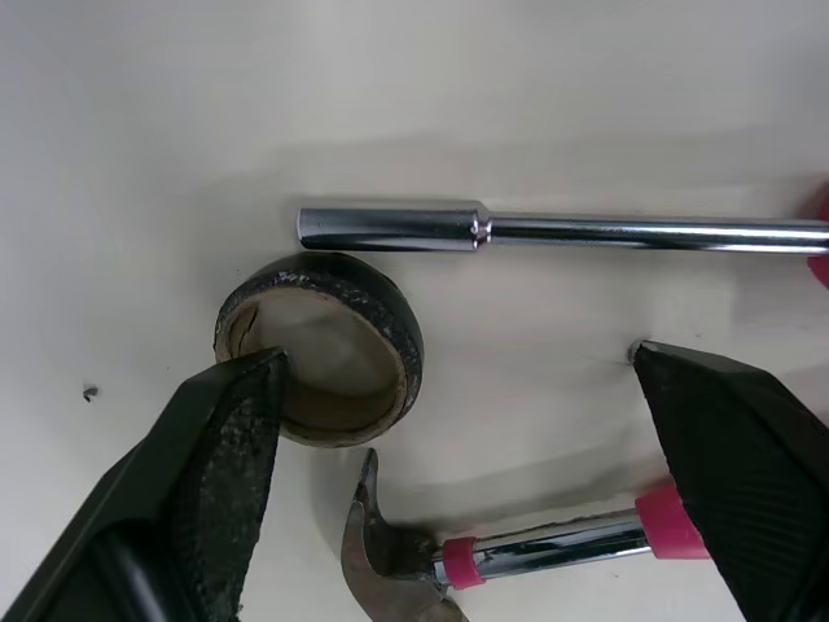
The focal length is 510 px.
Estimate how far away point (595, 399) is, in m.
0.106
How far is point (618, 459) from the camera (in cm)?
11.2
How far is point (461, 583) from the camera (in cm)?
12.1
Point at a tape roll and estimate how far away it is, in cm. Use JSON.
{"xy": [334, 301], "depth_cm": 8.4}
